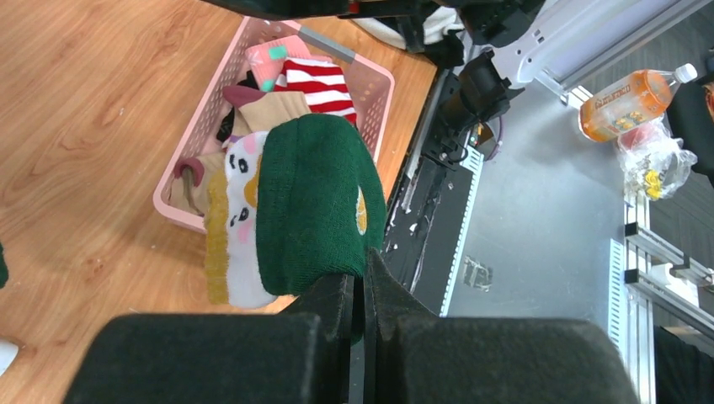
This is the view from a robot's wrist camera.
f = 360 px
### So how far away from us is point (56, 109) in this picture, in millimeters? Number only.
400

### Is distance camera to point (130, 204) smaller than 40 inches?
Yes

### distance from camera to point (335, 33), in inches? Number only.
23.8

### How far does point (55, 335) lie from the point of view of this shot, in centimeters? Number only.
34.1

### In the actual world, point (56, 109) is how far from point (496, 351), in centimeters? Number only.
52.5

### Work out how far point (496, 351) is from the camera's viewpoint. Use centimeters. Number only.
3.2

